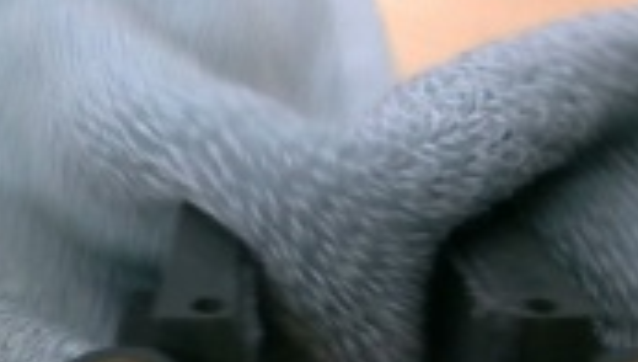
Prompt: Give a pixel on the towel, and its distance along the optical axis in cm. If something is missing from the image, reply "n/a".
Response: (518,160), 9.0 centimetres

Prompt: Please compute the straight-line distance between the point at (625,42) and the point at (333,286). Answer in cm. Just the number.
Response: 4.3

